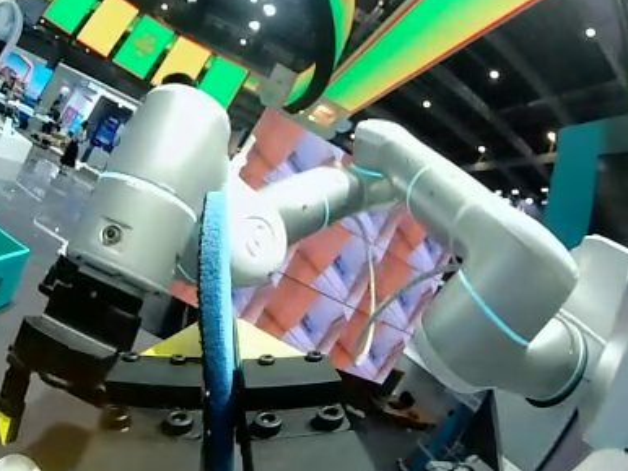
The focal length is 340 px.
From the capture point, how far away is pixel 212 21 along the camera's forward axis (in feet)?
20.25

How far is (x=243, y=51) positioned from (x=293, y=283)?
6400 millimetres

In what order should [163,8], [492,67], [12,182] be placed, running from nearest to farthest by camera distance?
[12,182], [492,67], [163,8]

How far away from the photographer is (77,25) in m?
4.80

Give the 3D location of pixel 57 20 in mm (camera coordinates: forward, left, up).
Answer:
(4522, 5023, 4386)

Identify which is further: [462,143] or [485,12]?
[462,143]

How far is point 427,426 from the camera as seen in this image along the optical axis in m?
3.10

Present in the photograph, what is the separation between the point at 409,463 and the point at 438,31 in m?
5.08

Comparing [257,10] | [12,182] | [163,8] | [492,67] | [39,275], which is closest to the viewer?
[39,275]

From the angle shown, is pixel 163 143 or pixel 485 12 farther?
pixel 485 12

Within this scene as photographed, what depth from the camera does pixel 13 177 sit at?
3.27m

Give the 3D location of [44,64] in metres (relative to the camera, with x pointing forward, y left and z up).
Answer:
(4.776, 5.359, 3.471)

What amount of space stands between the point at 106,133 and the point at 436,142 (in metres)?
7.49

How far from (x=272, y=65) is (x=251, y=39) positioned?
0.82m

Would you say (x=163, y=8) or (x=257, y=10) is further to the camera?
(x=163, y=8)

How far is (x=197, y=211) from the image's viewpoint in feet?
0.95

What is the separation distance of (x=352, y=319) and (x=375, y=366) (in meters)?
0.51

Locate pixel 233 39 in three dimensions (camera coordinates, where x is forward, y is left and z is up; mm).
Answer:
(6549, 1616, 4301)

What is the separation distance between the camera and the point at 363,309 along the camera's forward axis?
246.7 cm

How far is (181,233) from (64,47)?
8066 mm

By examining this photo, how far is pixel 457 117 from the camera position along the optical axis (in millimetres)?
6462

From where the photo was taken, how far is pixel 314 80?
5872 mm

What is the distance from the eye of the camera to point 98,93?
18.617ft
